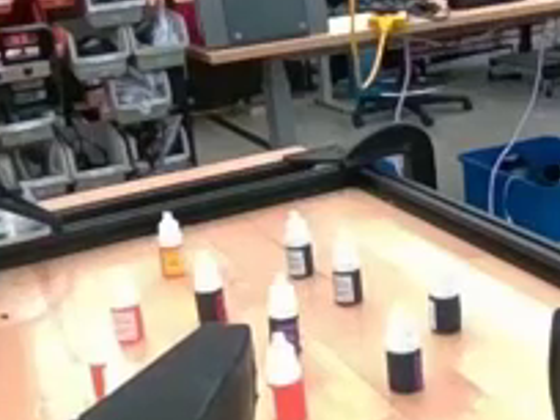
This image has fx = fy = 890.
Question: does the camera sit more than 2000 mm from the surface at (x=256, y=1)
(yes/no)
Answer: yes

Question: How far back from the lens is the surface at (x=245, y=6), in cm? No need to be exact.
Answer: 244 cm

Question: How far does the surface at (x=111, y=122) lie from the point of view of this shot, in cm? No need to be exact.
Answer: 243 cm

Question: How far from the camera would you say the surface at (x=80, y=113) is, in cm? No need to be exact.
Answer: 246 cm

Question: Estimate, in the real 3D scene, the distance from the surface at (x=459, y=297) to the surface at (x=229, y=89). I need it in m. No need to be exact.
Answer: 2.73 m

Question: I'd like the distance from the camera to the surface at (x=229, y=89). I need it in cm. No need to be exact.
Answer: 324 cm

